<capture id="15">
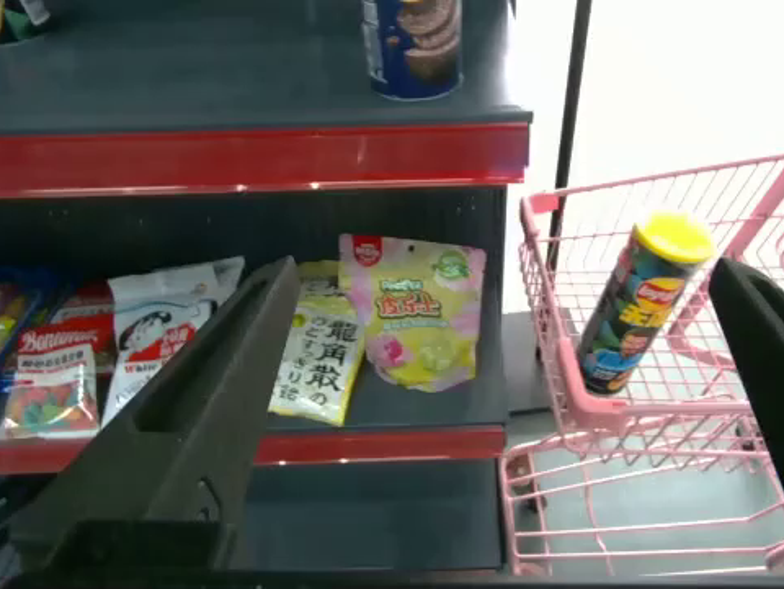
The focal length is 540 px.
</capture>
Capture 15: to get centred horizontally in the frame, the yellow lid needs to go left.
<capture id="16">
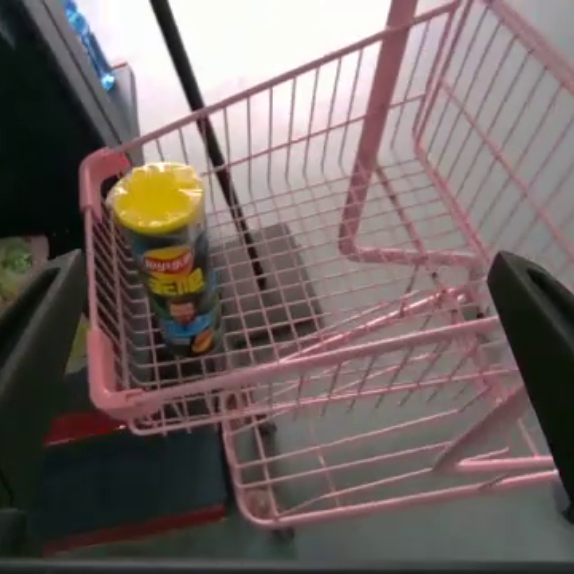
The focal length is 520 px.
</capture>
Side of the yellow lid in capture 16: left.
